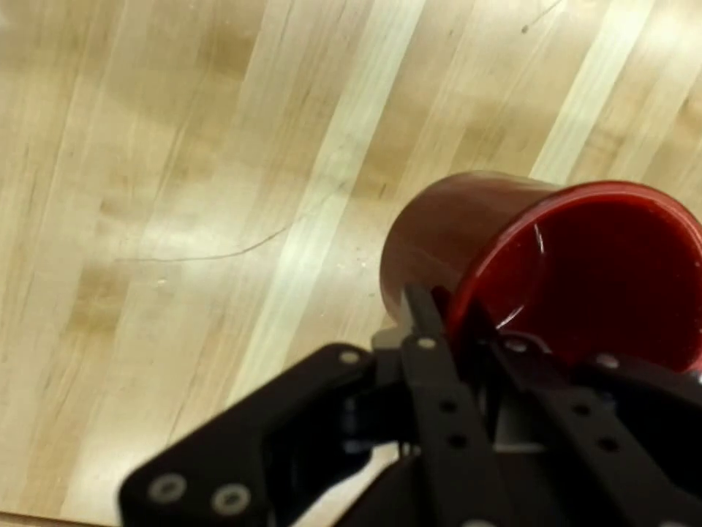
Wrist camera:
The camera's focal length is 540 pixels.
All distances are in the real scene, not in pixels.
What distance separates the spot at (15,174) from the spot at (406,273)? Roughly is fine. 0.22 m
Depth of the spot at (406,273) from the viewer? Roughly is fine. 0.19 m
What's the depth to the spot at (608,397)? Roughly is fine. 0.11 m
What depth does the camera see the spot at (15,174) at? Roughly is fine. 0.28 m
distance camera the spot at (568,102)
Roughly is fine. 0.33 m
What's the camera's distance to the spot at (336,79)? Roughly is fine. 0.29 m
which one closer to camera, the spot at (92,162) or the spot at (509,397)? The spot at (509,397)
